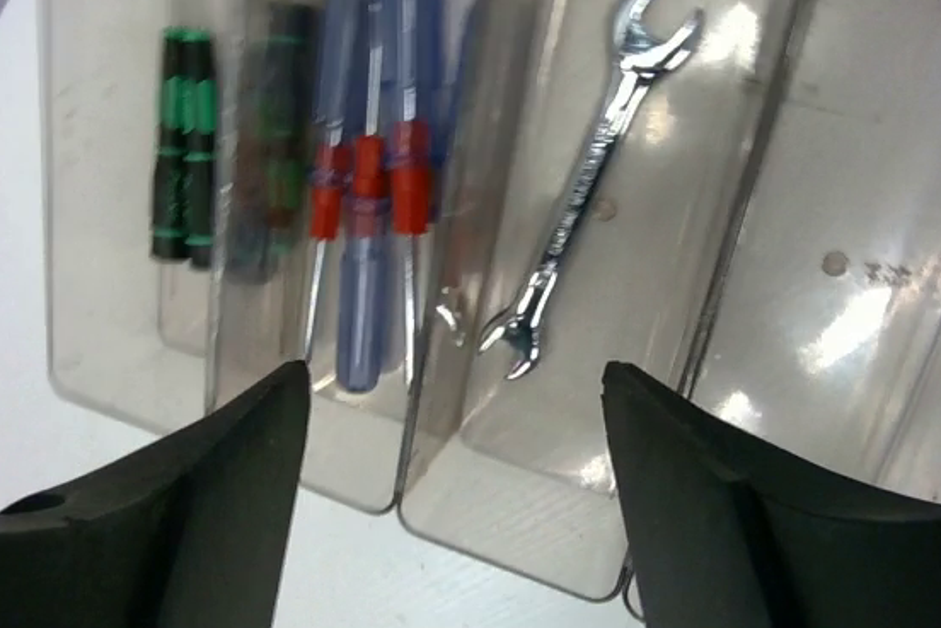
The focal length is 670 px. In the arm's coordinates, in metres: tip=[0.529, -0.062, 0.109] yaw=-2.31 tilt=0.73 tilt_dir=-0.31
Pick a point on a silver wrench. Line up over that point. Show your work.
Silver wrench: pixel (592, 178)
Where the gripper would land: (563, 281)
Gap right in the image ≈ 0.010 m
Gap up in the image ≈ 0.039 m
Image right, in the arm's axes = (cos(yaw), sin(yaw)) = (cos(-2.31), sin(-2.31)) = (-0.674, -0.739)
Image up, in the arm's axes = (-sin(yaw), cos(yaw)) = (0.739, -0.674)
Move = gap right * image right + gap up * image up = 0.010 * (-0.674, -0.739) + 0.039 * (0.739, -0.674) = (0.022, -0.034) m
Target = tip + move = (0.529, -0.062) + (0.022, -0.034) = (0.551, -0.096) m
Length of the move = sqrt(0.022^2 + (-0.034)^2) = 0.040 m
Lined up already (within 0.02 m)? 0.040 >= 0.02, so no
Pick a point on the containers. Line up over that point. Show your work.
Containers: pixel (865, 203)
Where the gripper would land: (563, 281)
Gap right in the image ≈ 0.099 m
Gap up in the image ≈ 0.031 m
Image right, in the arm's axes = (cos(yaw), sin(yaw)) = (cos(-2.31), sin(-2.31)) = (-0.674, -0.739)
Image up, in the arm's axes = (-sin(yaw), cos(yaw)) = (0.739, -0.674)
Move = gap right * image right + gap up * image up = 0.099 * (-0.674, -0.739) + 0.031 * (0.739, -0.674) = (-0.044, -0.094) m
Target = tip + move = (0.529, -0.062) + (-0.044, -0.094) = (0.485, -0.156) m
Length of the move = sqrt((-0.044)^2 + (-0.094)^2) = 0.104 m
Lined up already (within 0.02 m)? 0.104 >= 0.02, so no
